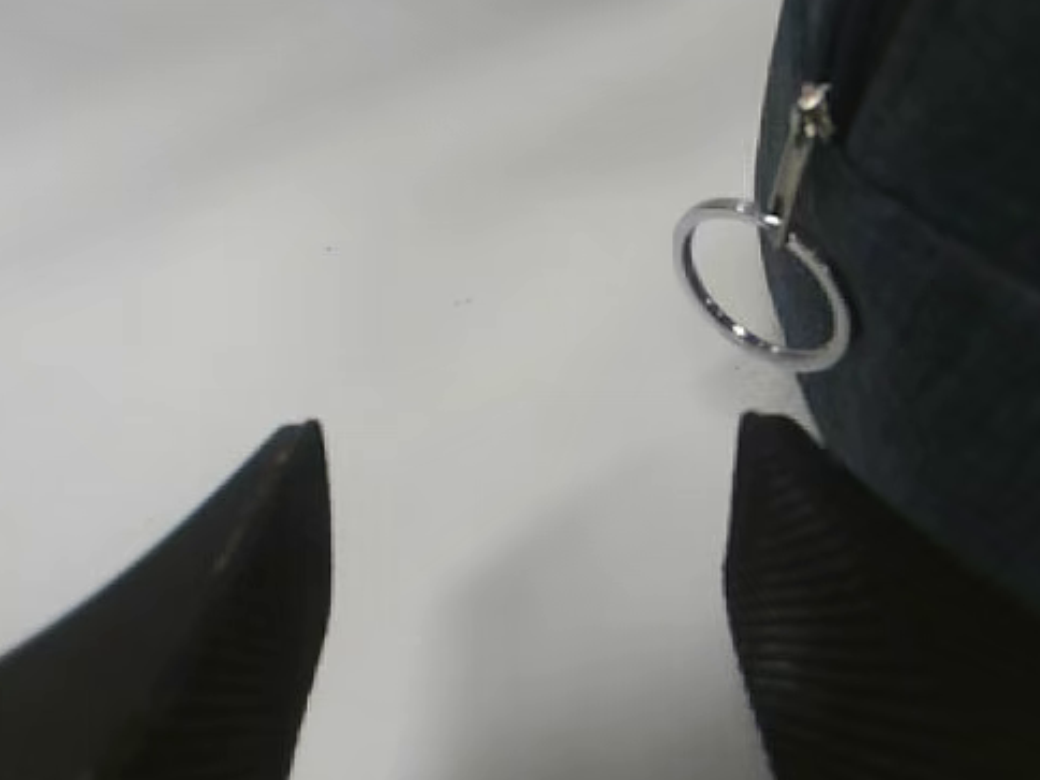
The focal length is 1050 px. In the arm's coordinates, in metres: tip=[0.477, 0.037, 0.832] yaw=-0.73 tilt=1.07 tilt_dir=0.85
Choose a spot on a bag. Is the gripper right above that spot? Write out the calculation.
Bag: at (1008, 183)
Where the gripper would land: (535, 679)
Offset right in the picture ≈ 0.050 m
Offset up in the picture ≈ 0.019 m
Picture right, in the arm's axes = (cos(yaw), sin(yaw)) = (cos(-0.73), sin(-0.73)) = (0.745, -0.667)
Picture up, in the arm's axes = (-sin(yaw), cos(yaw)) = (0.667, 0.745)
Move = offset right × picture right + offset up × picture up = 0.050 × (0.745, -0.667) + 0.019 × (0.667, 0.745) = (0.050, -0.019) m
New position = tip + move = (0.477, 0.037) + (0.050, -0.019) = (0.527, 0.018) m
Length of the move = √(0.050² + (-0.019)²) = 0.053 m
Lined up (within 0.02 m)? 0.053 ≥ 0.02, so no
